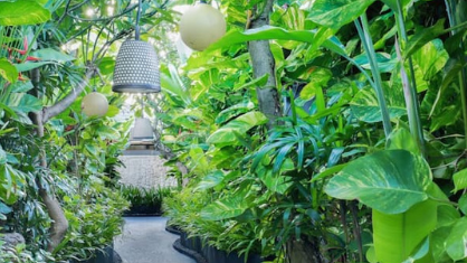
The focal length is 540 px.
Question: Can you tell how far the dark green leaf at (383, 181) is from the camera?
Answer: Around 5.6 feet.

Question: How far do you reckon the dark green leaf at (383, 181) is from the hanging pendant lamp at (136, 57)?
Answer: The distance is about 10.0 feet.

